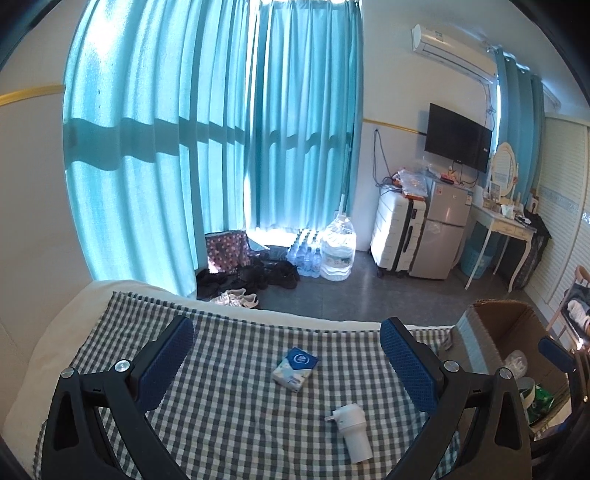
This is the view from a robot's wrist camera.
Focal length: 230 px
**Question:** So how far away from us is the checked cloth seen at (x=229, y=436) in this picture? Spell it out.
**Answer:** Twenty-five centimetres

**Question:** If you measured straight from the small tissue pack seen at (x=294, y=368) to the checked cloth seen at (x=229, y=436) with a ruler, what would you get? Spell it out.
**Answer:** Sixteen centimetres

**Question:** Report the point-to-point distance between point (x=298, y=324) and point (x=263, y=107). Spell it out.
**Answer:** One hundred seventy-eight centimetres

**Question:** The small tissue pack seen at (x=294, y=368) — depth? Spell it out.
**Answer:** Thirty-four centimetres

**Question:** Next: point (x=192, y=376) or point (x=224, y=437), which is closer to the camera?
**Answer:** Point (x=224, y=437)

